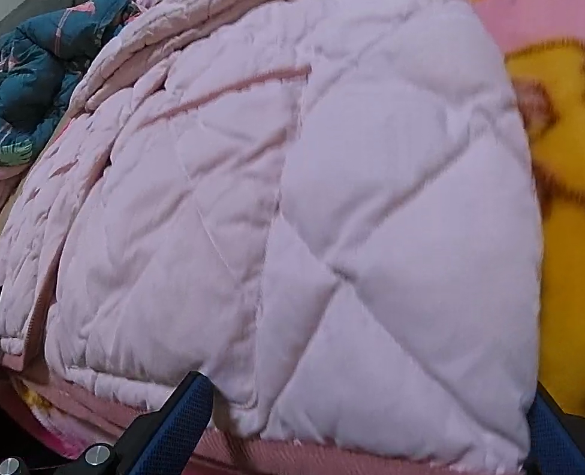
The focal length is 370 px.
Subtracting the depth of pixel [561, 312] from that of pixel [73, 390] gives 88 millimeters.
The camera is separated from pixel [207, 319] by 119 millimeters.
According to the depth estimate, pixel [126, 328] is 138 millimeters from the camera.
